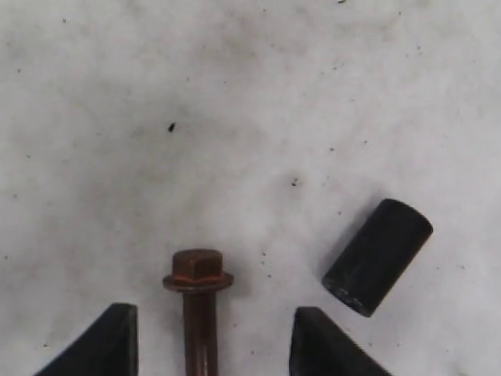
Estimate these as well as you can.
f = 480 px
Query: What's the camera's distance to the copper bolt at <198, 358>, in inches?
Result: Roughly 5.5 inches.
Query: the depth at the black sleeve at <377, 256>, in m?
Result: Roughly 0.143 meters.
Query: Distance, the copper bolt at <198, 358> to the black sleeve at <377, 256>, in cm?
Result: Roughly 6.1 centimeters.
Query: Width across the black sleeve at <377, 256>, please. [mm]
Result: Roughly 17 millimeters.
